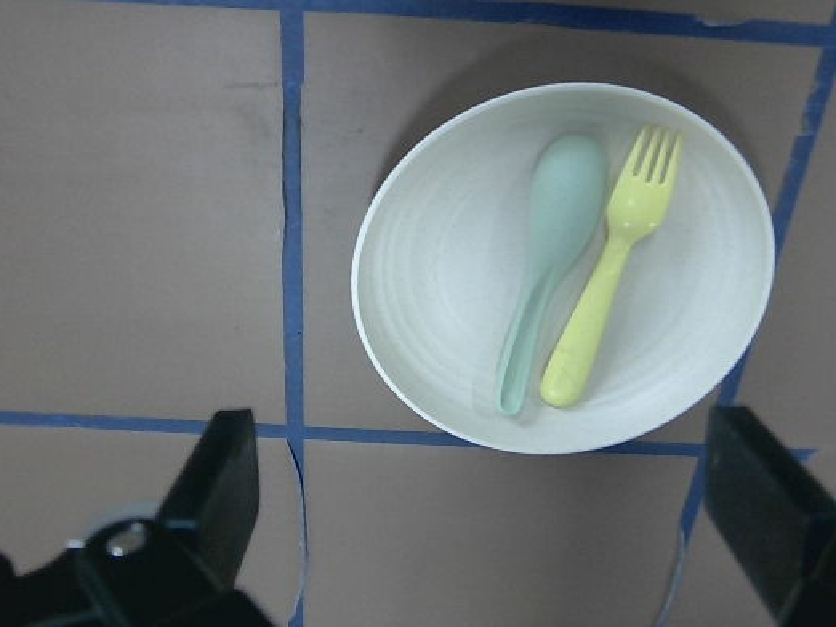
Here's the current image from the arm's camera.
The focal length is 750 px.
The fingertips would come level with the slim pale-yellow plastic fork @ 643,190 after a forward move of 19.2 centimetres.
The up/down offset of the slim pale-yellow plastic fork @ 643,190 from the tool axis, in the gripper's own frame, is 2.3 centimetres up.
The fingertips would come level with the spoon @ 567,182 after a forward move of 19.8 centimetres.
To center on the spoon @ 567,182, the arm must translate right.
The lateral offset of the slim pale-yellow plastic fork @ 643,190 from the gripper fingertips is 8.3 centimetres to the right.
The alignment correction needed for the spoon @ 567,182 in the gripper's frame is 4.9 centimetres to the right and 2.6 centimetres up.
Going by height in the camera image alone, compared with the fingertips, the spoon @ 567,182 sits higher.
